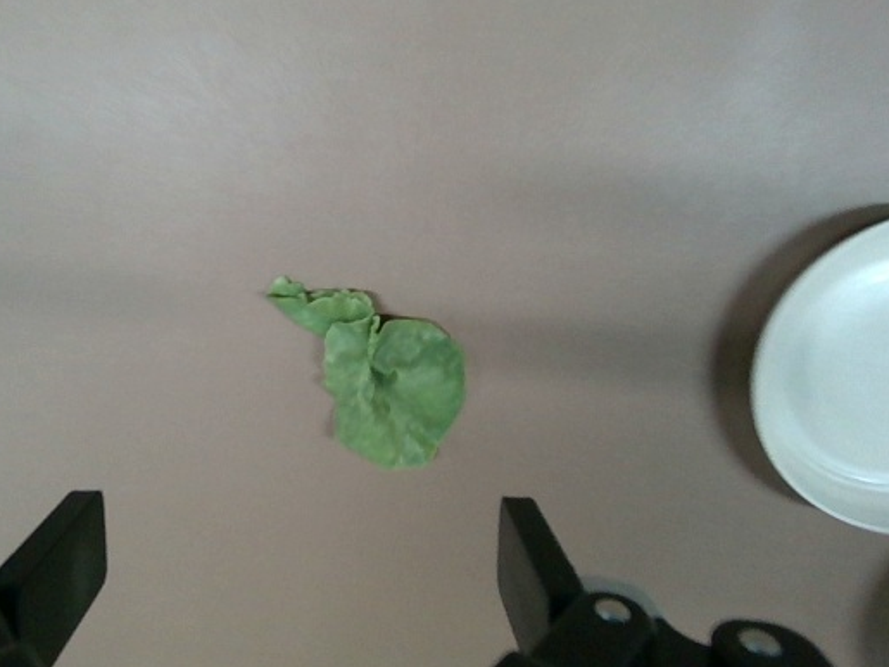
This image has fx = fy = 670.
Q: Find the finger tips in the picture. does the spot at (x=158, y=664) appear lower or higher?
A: Lower
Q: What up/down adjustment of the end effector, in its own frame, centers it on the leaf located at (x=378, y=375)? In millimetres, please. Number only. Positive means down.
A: 23
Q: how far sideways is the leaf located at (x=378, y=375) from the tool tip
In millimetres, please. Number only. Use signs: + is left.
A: -31
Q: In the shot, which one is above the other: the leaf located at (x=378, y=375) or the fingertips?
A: The leaf located at (x=378, y=375)
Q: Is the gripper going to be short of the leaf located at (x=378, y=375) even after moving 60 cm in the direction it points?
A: No
